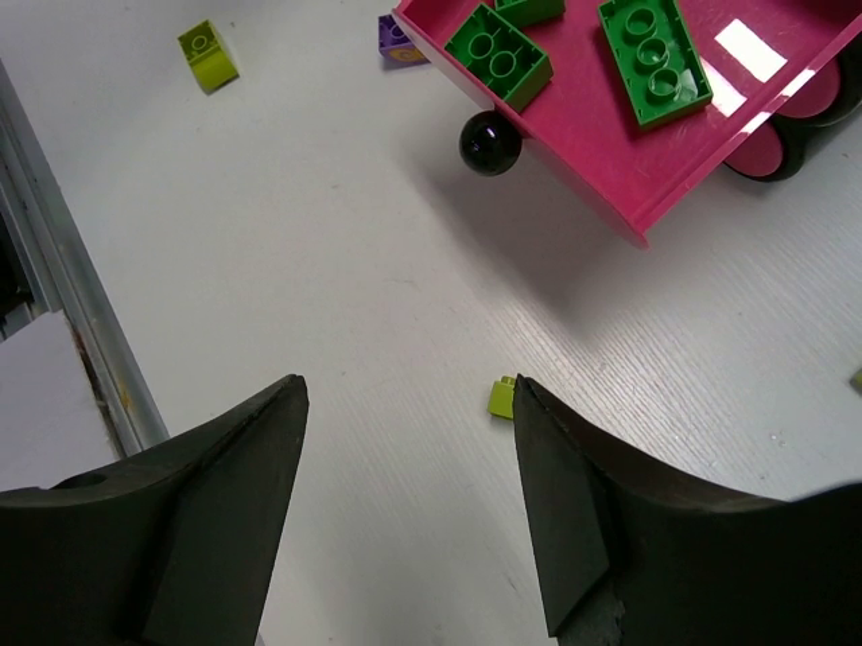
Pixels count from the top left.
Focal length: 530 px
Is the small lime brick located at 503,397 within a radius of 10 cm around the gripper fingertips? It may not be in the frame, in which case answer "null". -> no
